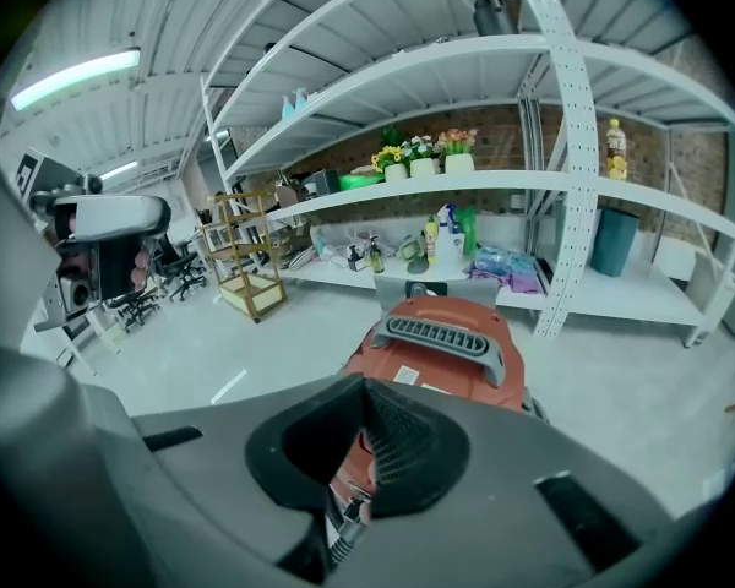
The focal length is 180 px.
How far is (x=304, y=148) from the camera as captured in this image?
1184 millimetres

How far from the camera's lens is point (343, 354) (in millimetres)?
812

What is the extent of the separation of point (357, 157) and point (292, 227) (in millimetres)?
768

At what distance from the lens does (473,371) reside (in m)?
0.17

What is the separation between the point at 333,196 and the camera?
2.546 feet

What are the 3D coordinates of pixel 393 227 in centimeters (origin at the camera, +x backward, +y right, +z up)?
(-137.1, 20.2, 51.1)

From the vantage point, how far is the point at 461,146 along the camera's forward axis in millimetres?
599

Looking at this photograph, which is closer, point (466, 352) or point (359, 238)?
point (466, 352)

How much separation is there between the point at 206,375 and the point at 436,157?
66.48 inches

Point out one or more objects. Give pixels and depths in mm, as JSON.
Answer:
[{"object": "grey vented handle", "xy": [446, 332], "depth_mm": 179}]

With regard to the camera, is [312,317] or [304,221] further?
[304,221]

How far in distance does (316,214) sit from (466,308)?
1.80 m

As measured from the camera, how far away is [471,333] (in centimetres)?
16.9

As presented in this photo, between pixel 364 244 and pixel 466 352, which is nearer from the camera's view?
pixel 466 352

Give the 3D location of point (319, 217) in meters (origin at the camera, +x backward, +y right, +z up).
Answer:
(-1.727, -0.477, 0.755)

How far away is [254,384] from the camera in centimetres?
73.3

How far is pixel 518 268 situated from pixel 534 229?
488 mm

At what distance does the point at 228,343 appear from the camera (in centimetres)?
101.6
